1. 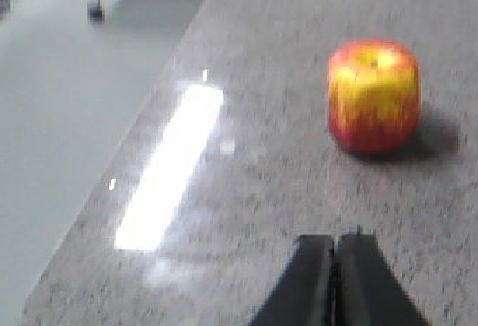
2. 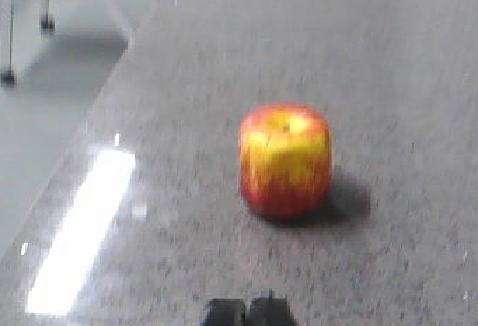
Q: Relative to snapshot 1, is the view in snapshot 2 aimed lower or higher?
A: higher
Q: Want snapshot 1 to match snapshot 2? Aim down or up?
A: up
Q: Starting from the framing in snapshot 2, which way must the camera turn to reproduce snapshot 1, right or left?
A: left
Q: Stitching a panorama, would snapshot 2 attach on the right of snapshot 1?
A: yes
